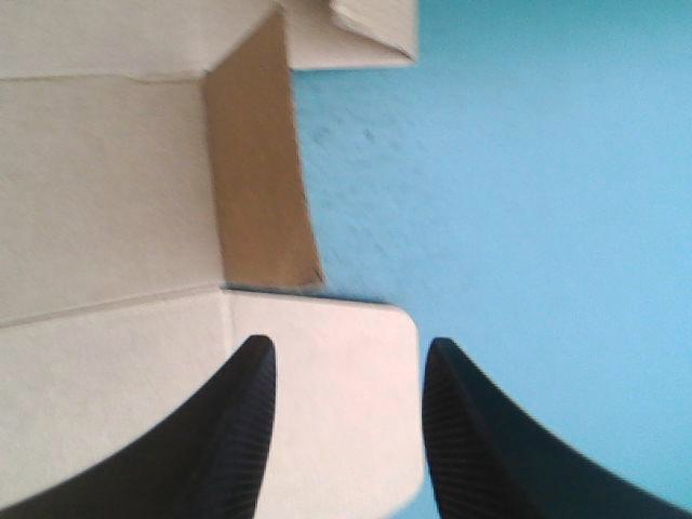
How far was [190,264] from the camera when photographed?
0.767 ft

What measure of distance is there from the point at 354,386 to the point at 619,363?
186 millimetres

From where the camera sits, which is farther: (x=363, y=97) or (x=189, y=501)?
(x=363, y=97)

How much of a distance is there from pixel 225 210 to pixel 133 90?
59mm

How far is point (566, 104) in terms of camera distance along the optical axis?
0.978 ft

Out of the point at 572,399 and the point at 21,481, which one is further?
the point at 572,399

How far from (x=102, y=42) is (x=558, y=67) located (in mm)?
226

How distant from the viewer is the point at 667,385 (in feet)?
1.21

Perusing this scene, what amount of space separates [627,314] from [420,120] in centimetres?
19.4

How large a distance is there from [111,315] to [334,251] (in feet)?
0.34

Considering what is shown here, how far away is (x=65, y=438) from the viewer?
0.23 m

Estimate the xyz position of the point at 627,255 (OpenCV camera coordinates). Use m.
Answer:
(0.176, 0.013, 0.335)

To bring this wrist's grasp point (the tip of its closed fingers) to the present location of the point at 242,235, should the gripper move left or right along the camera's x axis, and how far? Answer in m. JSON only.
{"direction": "left", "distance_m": 0.042}

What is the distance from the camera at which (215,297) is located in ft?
0.79

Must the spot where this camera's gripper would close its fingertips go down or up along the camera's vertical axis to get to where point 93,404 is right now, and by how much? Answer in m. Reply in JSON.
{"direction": "down", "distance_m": 0.041}

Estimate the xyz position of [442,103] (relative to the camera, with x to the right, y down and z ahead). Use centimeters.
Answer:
(5.0, -6.6, 27.1)

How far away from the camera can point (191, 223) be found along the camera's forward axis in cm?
23.0

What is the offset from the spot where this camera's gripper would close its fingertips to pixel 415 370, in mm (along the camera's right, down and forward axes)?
(37, 42, 168)

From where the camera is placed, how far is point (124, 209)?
8.64 inches

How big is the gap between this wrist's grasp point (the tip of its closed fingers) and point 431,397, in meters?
0.02

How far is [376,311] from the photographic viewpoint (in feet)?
0.90

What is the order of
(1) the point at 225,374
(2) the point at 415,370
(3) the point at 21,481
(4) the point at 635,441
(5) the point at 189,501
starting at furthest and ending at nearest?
(4) the point at 635,441 > (2) the point at 415,370 > (3) the point at 21,481 > (1) the point at 225,374 > (5) the point at 189,501

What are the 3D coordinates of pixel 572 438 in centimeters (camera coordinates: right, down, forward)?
(14.5, 13.0, 34.4)

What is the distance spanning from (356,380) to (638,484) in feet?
0.79

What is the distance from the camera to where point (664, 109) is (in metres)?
0.33

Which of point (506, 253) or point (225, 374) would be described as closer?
point (225, 374)

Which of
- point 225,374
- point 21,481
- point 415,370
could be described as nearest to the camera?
point 225,374
